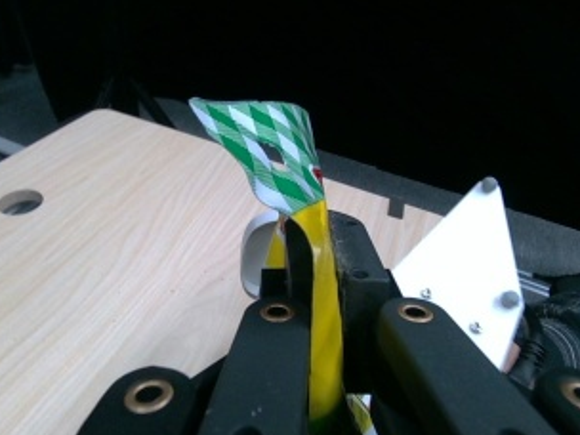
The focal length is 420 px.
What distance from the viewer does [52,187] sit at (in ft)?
1.717

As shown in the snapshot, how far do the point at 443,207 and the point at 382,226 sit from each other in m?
1.159

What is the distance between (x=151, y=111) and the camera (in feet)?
5.018

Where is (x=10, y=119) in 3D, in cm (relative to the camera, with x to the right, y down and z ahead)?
(-126.4, -44.4, 184.1)

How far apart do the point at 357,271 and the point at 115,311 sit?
1.220ft

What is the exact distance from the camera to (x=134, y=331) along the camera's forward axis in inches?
15.22

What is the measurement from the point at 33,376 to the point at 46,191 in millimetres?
260

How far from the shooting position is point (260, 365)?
6.0 centimetres

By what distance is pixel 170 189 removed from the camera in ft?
1.809

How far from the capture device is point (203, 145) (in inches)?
25.23

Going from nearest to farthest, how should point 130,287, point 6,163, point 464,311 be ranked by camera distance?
point 464,311, point 130,287, point 6,163

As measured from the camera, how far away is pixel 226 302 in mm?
426

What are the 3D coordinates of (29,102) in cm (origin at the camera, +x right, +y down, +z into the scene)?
(-126.1, -55.9, 197.5)

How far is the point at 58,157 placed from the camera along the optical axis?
572 millimetres

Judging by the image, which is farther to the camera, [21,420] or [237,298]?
[237,298]

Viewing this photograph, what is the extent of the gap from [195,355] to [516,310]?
0.966 feet

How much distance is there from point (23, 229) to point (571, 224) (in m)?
1.516

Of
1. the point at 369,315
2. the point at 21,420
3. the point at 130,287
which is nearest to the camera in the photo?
the point at 369,315

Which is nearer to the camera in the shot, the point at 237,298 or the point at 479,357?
the point at 479,357

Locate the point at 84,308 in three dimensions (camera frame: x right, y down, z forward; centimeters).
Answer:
(-20.0, 8.8, 39.8)

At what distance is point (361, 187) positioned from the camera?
1.617 metres

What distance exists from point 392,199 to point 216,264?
0.906 ft
